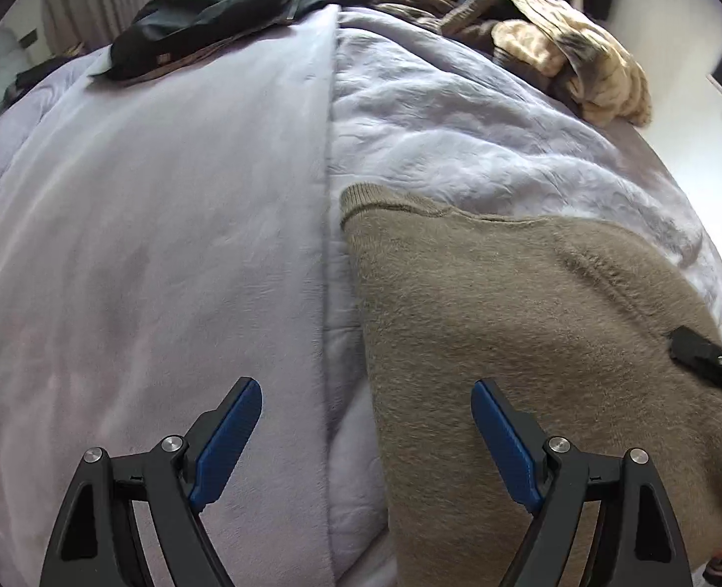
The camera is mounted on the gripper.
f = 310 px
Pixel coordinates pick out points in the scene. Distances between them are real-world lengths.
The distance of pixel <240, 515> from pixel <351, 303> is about 5.9 in.
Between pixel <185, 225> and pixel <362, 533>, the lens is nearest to pixel <362, 533>.
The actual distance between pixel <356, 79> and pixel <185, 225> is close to 11.3 in.
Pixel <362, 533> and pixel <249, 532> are 2.6 in apart.
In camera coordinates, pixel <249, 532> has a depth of 5.0 in.
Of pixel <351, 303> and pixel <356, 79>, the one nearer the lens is pixel <351, 303>.
